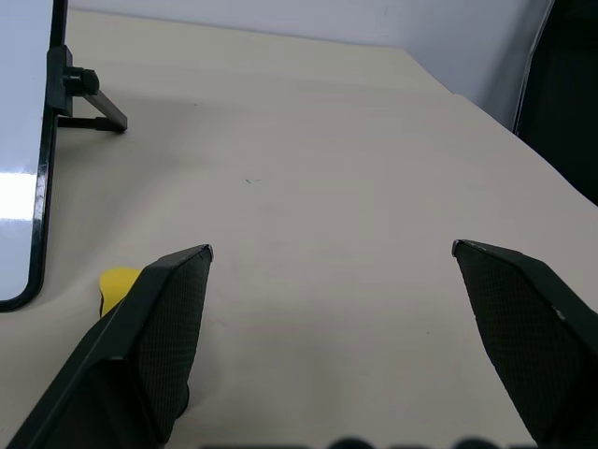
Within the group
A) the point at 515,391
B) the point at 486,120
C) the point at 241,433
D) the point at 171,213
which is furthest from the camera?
the point at 486,120

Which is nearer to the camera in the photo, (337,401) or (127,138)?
(337,401)

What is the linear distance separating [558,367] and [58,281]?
0.601 feet

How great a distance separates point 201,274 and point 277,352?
0.238 feet

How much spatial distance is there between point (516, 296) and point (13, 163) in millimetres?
192

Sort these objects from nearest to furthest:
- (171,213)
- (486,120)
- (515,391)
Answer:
(515,391) → (171,213) → (486,120)

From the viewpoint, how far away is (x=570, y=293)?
0.070 meters

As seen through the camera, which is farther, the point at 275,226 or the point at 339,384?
the point at 275,226

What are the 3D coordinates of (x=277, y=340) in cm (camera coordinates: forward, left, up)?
(15.6, 0.7, -5.0)

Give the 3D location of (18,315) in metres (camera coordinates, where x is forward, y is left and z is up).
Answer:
(0.150, 0.114, -0.038)

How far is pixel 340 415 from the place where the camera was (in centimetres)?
13.5

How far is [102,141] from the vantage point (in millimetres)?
245

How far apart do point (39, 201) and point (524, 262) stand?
0.179m

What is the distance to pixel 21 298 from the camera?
0.151 metres

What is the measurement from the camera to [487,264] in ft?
0.275

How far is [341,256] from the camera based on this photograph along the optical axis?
0.202 m

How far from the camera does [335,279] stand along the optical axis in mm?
188

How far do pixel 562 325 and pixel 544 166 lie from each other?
13.11 inches

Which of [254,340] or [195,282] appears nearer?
[195,282]

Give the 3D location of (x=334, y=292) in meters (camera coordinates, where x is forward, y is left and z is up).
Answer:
(0.181, -0.020, -0.033)

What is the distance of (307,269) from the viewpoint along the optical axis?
192 millimetres

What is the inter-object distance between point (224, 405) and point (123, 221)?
0.370ft

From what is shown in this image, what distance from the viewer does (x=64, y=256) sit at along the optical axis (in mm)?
175
